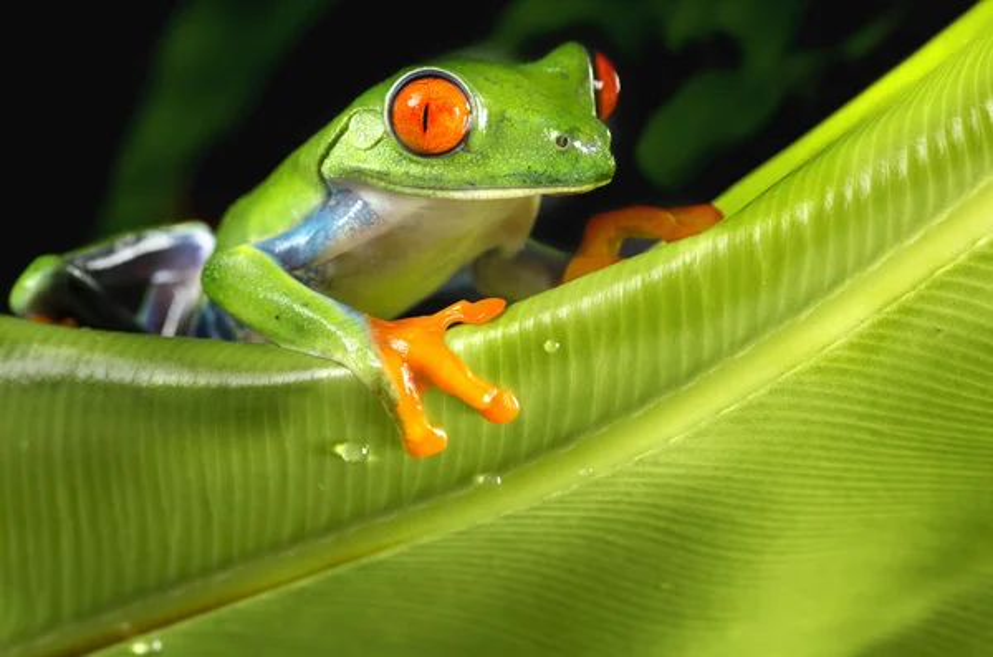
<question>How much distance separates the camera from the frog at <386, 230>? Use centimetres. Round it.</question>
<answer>Around 11 cm</answer>
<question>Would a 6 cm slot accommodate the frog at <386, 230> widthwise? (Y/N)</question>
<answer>Y</answer>
